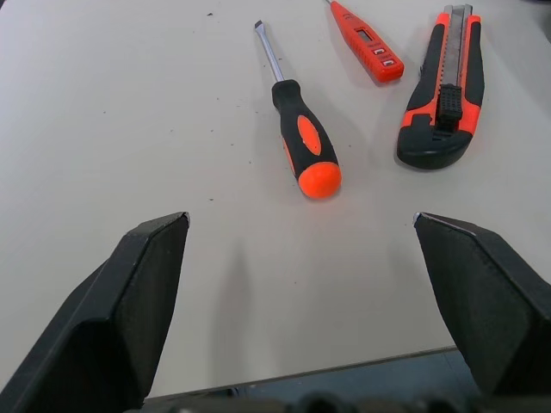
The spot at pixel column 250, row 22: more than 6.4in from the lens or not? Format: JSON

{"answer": true}

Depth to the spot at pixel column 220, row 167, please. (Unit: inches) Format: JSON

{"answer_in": 7.4}

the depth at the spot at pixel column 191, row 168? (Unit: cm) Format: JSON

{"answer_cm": 19.0}

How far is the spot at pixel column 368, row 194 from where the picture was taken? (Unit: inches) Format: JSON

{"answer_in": 6.7}

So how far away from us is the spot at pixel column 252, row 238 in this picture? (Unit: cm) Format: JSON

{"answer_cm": 16.4}

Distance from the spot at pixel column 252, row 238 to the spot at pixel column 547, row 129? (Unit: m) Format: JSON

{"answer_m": 0.166}

